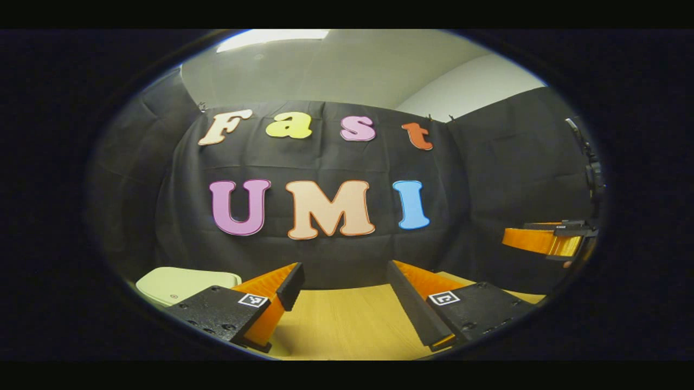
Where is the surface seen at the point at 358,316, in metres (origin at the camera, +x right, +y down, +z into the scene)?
(0.043, 0.501, 0.488)

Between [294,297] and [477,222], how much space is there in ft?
2.606

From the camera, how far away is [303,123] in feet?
2.531

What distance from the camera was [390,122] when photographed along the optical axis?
81.5 cm

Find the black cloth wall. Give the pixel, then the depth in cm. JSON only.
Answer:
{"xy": [488, 179], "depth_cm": 55.4}

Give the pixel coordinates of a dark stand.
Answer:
(592,168)

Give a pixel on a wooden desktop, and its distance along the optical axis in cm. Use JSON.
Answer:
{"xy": [347, 319], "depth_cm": 46.4}

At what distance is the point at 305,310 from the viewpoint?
519mm

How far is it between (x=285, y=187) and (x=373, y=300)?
66.0 centimetres

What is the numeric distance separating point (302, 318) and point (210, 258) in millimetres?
542

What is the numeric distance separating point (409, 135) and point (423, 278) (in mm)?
862

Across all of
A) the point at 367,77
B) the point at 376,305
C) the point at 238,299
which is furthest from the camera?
the point at 367,77

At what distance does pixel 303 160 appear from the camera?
70.2 centimetres

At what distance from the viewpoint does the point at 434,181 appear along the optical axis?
0.746 m

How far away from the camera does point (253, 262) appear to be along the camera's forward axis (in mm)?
614

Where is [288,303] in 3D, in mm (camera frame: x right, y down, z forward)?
(-41, 85, 93)

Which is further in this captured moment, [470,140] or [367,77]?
[367,77]

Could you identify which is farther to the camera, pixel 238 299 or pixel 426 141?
pixel 426 141

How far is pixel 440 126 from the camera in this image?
0.820 meters

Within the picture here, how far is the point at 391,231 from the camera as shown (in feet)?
2.246
